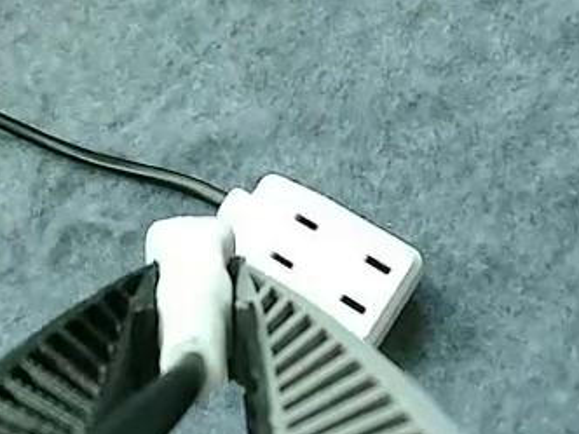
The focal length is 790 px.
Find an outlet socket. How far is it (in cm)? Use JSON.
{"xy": [335, 255], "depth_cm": 20.8}
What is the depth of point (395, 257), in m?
0.204
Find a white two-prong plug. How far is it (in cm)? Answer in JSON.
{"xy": [189, 300], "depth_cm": 12.1}
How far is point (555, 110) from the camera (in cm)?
22.9
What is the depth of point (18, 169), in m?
0.251
